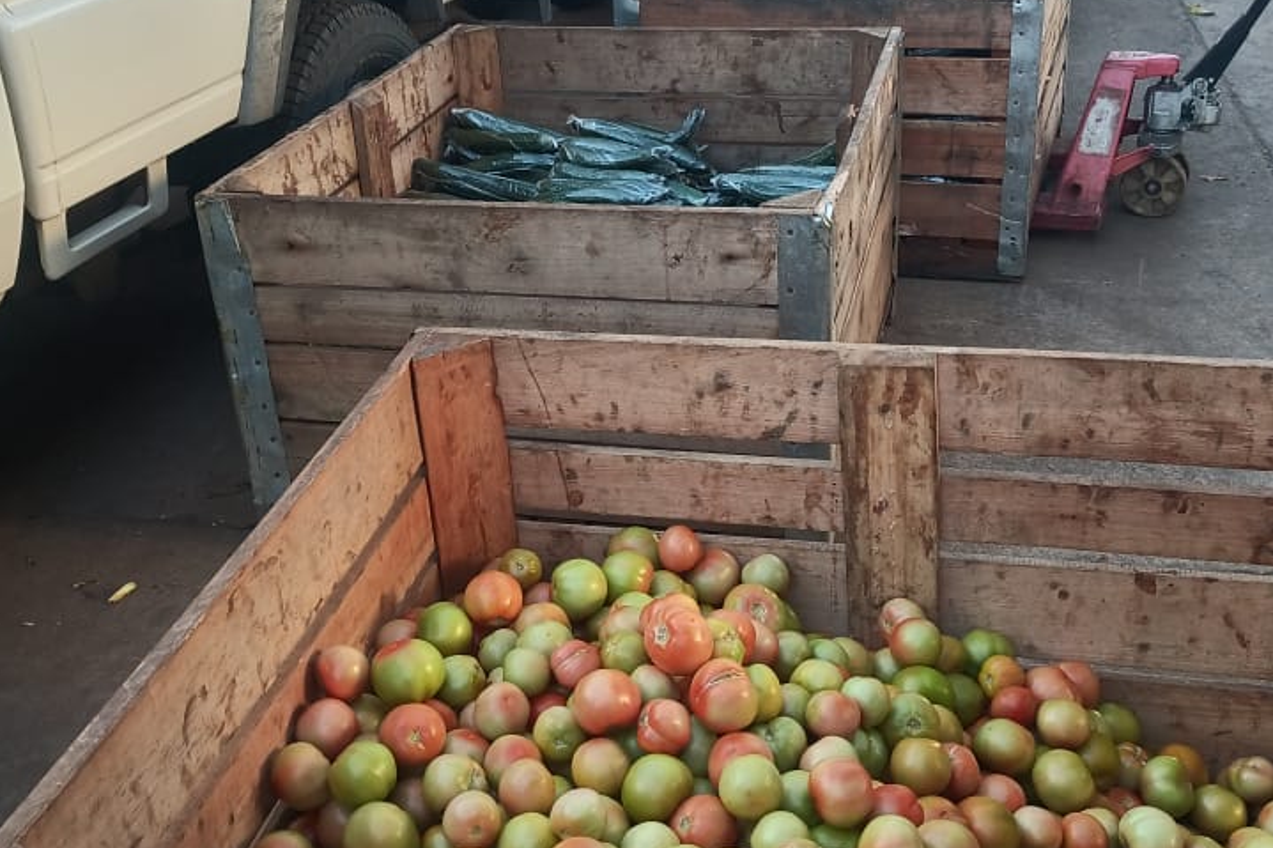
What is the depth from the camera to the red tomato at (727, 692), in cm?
276.8
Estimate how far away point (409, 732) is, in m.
2.78
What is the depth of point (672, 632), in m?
2.90
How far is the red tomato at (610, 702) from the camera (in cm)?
281.2
